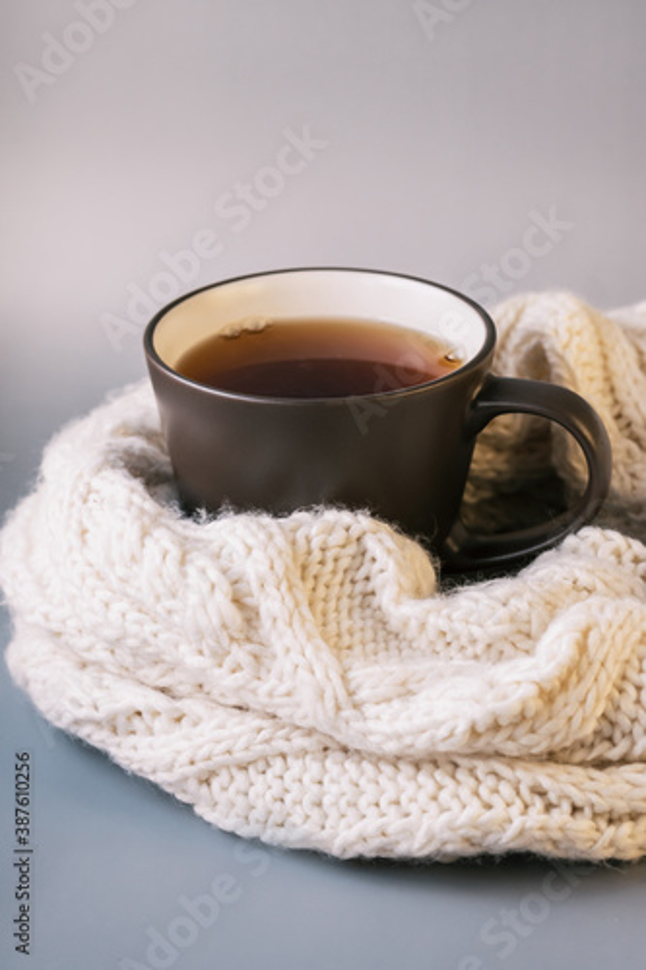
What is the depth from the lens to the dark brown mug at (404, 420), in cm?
58.9
